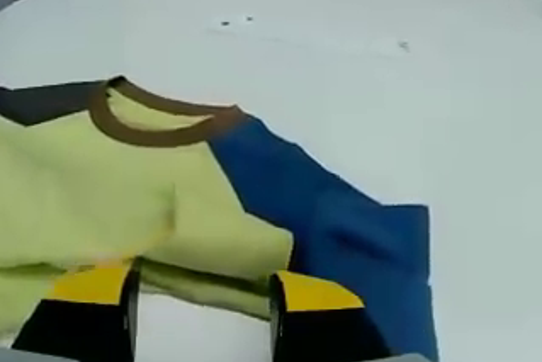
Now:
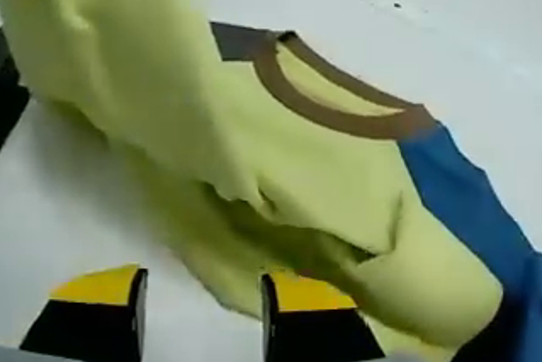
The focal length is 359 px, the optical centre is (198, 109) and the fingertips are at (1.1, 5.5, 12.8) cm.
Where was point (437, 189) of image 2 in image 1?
[245, 171]
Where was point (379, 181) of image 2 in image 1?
[191, 178]
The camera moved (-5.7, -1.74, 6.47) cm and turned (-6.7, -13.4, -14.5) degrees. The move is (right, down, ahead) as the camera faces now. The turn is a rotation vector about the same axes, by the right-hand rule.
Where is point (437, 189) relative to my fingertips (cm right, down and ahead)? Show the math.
Same point in image 1: (245, 171)
Lens distortion: too large to triangulate
Estimated depth ≈ 17.1 cm
Right of the camera ≈ 13.9 cm
Down from the camera ≈ 4.6 cm
Offset = (right, down, depth) - fingertips = (13.9, 4.6, 17.1) - (1.1, 5.5, 12.8) = (12.8, -0.9, 4.3) cm
Between the fingers? no
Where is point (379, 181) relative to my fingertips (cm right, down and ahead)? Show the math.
Same point in image 1: (191, 178)
Lens distortion: too large to triangulate
Estimated depth ≈ 18.0 cm
Right of the camera ≈ 10.1 cm
Down from the camera ≈ 4.0 cm
Offset = (right, down, depth) - fingertips = (10.1, 4.0, 18.0) - (1.1, 5.5, 12.8) = (9.0, -1.5, 5.2) cm
Between the fingers? no
